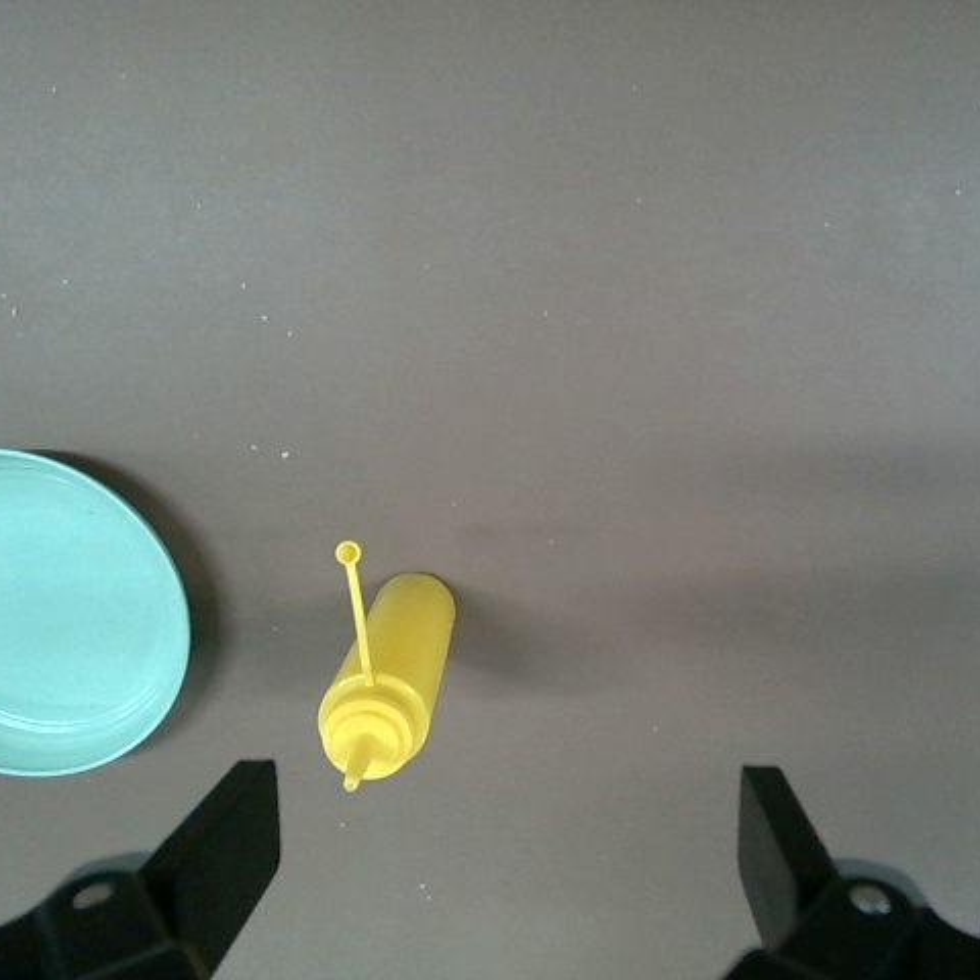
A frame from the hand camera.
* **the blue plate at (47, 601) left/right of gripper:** left
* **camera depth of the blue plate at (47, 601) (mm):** 464
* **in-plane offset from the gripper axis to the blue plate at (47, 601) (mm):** left by 295, down by 39
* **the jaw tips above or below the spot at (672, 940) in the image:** above
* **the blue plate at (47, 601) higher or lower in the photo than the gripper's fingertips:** higher
